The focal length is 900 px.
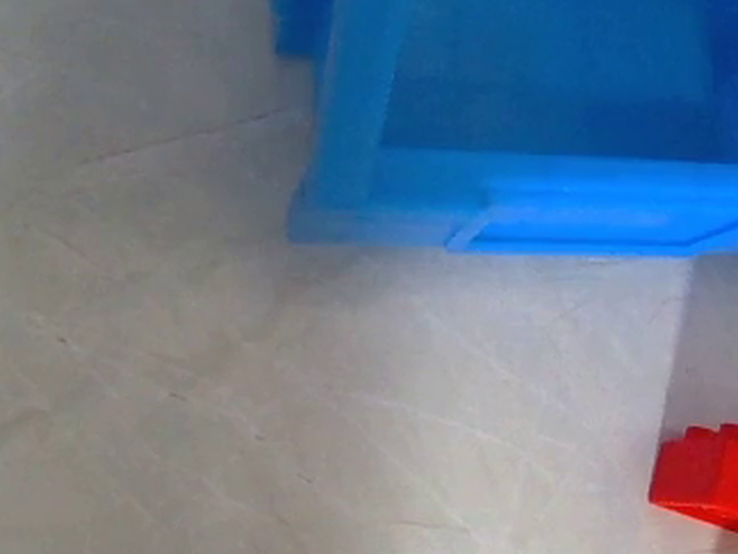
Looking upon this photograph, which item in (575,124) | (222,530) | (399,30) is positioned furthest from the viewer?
(575,124)

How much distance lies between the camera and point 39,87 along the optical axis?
23.8cm

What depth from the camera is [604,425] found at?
25.6 centimetres

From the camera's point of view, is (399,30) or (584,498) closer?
(399,30)

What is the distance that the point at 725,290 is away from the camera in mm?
275

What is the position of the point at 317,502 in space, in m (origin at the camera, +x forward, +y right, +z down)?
(0.232, -0.013, 0.060)

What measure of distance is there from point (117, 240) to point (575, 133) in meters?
0.135

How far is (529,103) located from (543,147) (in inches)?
0.53

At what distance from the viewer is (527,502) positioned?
0.246 m

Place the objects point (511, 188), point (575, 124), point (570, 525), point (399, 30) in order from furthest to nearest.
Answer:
point (575, 124) > point (570, 525) > point (511, 188) > point (399, 30)

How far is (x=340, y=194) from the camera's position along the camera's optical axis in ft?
0.580

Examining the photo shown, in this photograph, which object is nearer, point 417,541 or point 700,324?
point 417,541

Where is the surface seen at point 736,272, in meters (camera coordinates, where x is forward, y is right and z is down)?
(0.278, 0.115, -0.001)

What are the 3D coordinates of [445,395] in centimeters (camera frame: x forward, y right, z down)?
(24.7, 2.1, 3.3)

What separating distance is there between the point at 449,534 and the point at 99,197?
12.9 centimetres

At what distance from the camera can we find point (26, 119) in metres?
0.236

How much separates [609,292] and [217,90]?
0.414 ft

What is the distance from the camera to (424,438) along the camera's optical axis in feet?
0.797

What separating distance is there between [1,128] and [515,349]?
0.491 feet

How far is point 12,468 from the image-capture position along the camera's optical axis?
217mm

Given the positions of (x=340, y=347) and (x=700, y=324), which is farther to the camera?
(x=700, y=324)

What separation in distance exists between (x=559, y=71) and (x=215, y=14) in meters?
0.101

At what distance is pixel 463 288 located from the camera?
10.04 inches
